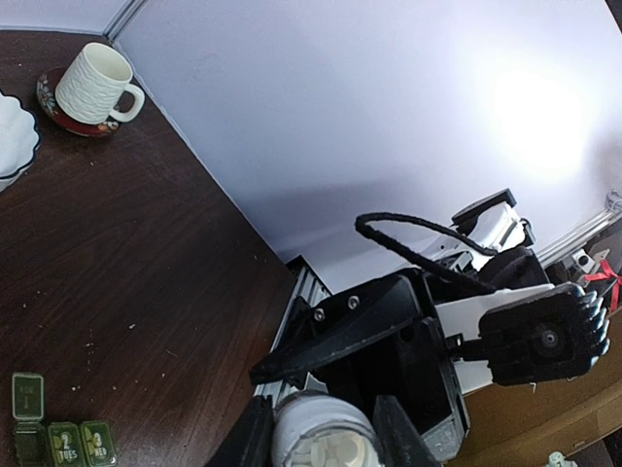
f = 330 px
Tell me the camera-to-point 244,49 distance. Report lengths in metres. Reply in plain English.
Roughly 0.571 meters.
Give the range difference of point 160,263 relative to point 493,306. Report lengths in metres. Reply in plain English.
Looks like 0.266 meters.
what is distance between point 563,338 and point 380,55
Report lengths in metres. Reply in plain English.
The distance is about 0.594 meters.
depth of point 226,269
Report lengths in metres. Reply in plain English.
0.515 meters from the camera.
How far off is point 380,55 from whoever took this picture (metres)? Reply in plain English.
Around 0.547 meters.
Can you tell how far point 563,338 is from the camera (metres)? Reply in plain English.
It's about 0.102 meters away.
